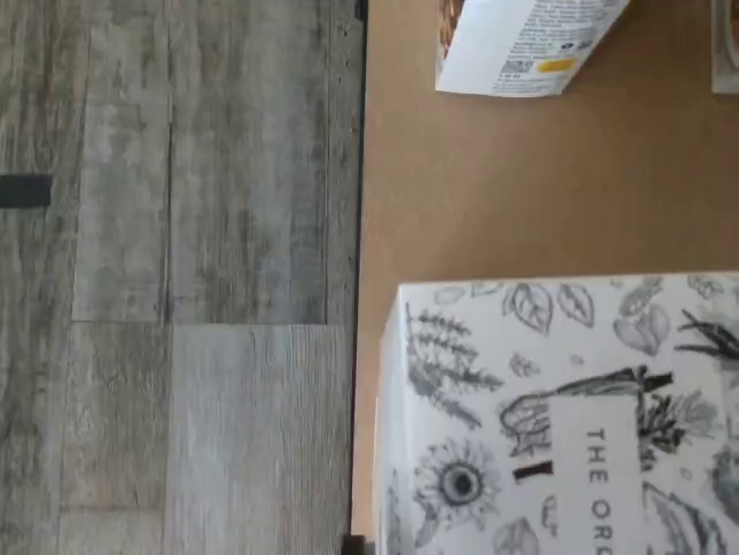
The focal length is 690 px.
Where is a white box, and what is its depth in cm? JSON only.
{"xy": [520, 49], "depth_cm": 26.8}
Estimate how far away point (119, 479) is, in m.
0.363
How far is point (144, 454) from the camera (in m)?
0.365
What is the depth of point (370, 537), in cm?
29.0
